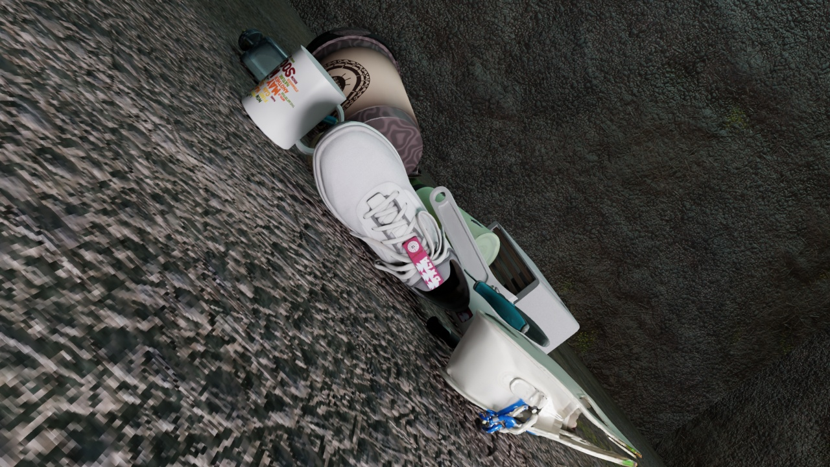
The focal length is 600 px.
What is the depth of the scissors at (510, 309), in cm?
64.0
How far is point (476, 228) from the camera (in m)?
1.001
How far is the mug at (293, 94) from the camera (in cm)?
67.2
